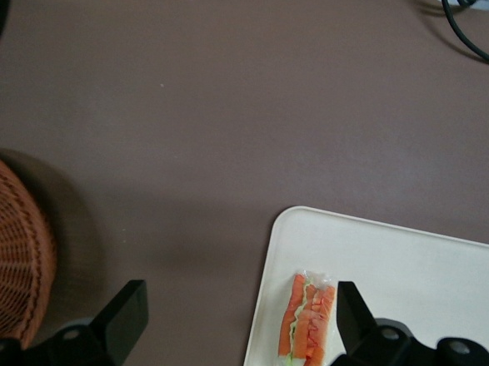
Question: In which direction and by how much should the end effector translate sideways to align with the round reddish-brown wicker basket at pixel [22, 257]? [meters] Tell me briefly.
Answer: Roughly 0.276 metres to the left.

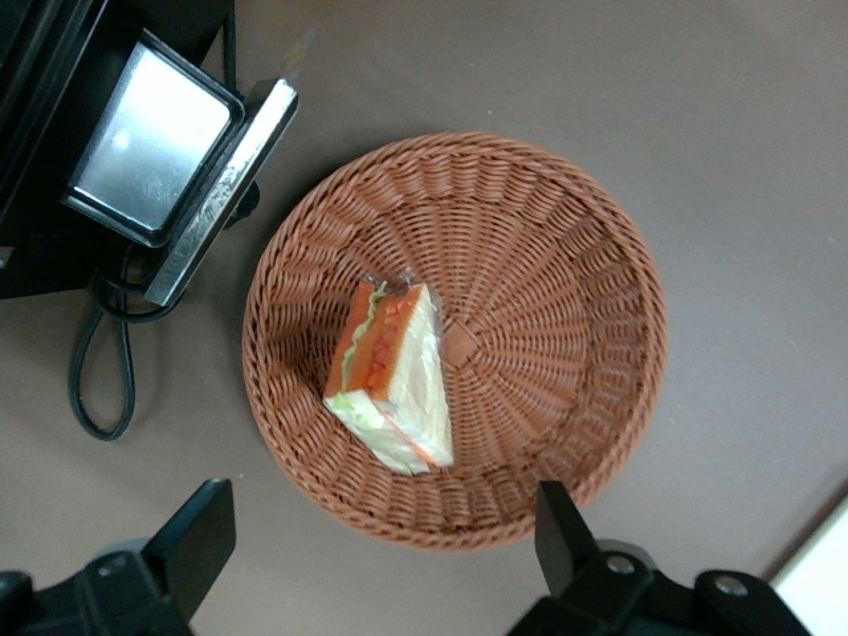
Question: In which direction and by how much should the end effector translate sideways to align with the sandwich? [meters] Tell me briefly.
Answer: Roughly 0.010 metres to the left.

